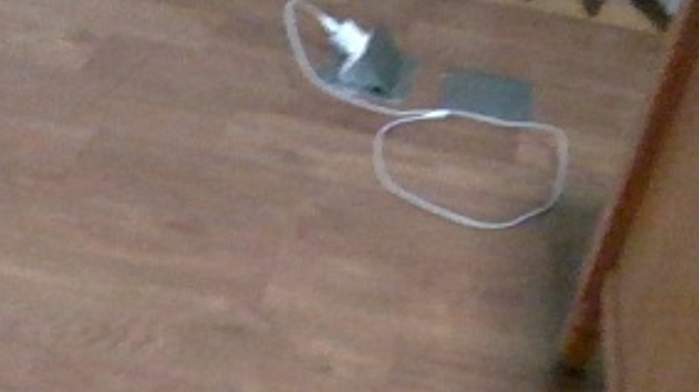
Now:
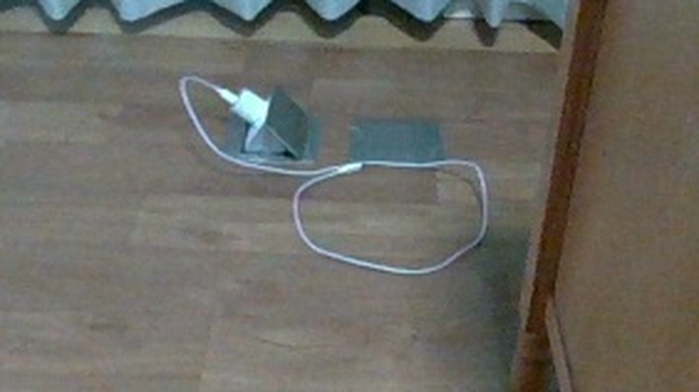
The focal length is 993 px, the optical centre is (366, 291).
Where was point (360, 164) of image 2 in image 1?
[447, 113]
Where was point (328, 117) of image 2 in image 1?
[423, 61]
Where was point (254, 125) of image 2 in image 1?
[350, 57]
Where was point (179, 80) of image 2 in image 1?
[286, 2]
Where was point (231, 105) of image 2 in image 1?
[331, 34]
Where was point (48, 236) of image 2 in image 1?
[140, 132]
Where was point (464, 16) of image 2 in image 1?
out of view
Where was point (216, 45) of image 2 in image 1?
out of view
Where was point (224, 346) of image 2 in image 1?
[291, 264]
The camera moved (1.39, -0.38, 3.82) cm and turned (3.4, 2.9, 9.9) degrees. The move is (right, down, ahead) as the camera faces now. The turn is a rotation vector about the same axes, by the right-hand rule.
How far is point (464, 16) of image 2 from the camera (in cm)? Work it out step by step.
Match in image 1: out of view, so can't triangulate
Depth by eye ≈ 161.3 cm
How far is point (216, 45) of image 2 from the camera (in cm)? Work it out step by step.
Match in image 1: out of view, so can't triangulate
Depth by eye ≈ 158.5 cm
